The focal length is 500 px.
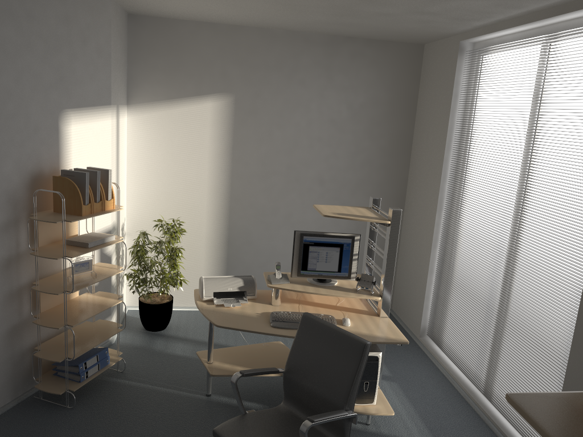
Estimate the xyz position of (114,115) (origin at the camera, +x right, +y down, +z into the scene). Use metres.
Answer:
(-1.53, -0.89, 4.35)

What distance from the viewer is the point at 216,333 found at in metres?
4.99

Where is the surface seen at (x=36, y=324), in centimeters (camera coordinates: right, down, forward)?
(-177, 73, 350)

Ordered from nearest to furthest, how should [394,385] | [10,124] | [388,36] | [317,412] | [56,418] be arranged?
[317,412] → [10,124] → [56,418] → [394,385] → [388,36]

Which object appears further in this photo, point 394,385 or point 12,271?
point 394,385

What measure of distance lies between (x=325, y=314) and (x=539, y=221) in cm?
163

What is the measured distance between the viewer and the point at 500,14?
3.63m

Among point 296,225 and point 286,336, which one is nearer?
point 286,336

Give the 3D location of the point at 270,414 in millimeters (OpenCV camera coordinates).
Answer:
(-121, 1111, 2859)

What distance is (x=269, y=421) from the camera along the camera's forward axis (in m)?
2.77

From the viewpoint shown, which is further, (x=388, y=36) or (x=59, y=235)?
(x=388, y=36)

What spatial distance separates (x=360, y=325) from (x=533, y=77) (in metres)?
2.14

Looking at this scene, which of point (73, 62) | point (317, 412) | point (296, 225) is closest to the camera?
point (317, 412)

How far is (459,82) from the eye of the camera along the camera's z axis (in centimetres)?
462

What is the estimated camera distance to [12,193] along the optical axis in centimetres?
338

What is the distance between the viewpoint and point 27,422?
3435 millimetres

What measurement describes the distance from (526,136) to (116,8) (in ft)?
11.3

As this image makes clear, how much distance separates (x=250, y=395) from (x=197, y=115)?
2757 mm

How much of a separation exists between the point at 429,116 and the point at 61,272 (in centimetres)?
368

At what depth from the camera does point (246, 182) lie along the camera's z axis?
17.5ft

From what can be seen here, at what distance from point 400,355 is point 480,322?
968 mm

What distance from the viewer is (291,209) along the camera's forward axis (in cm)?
546

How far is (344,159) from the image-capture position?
5433 millimetres
